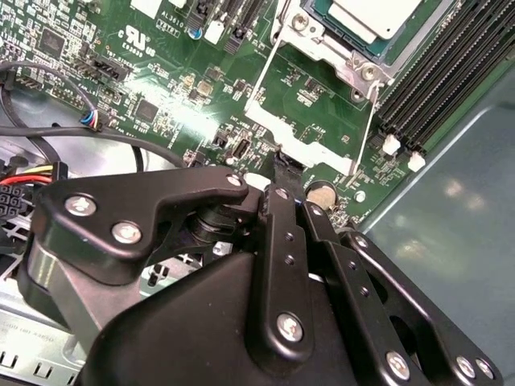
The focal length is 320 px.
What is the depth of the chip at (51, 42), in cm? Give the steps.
Real size ≈ 1.2 cm
Edge pixels: (46, 53), (56, 34)
Size in the image = √((56 - 46)² + (53 - 34)²) = 21 px
Distance from the camera = focal length · real size / size in the image = 320 · 1.2 / 21 = 18.3 cm
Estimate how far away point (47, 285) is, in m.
0.071
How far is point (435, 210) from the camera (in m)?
0.193
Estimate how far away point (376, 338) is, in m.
0.071
